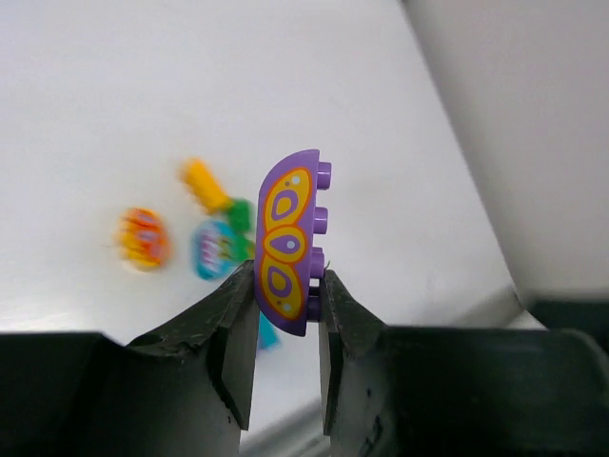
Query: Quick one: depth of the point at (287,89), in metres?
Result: approximately 0.57 metres
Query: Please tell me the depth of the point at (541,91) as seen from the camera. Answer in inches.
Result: approximately 26 inches
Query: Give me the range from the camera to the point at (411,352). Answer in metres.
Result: approximately 0.03 metres
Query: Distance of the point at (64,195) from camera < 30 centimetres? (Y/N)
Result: N
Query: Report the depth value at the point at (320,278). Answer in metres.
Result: approximately 0.13 metres
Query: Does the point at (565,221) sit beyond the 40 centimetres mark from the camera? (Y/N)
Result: Y
